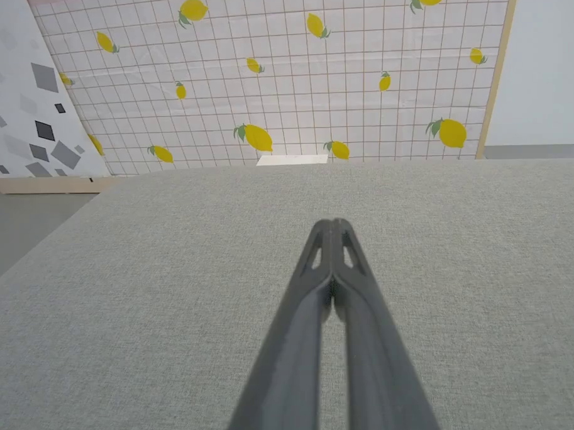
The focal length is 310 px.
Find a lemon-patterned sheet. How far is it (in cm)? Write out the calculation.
Position in the image: (222, 78)
Edges: (64, 83), (491, 83)
Span in pixels = 491 - 64 = 427 px
Physical span ≈ 127.0 cm
Distance from the camera = focal length × physical span / span in pixels = 310 × 127.0 / 427 = 92.2 cm
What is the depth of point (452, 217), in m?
0.317
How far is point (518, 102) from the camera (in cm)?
101.5
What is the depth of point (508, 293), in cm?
23.5
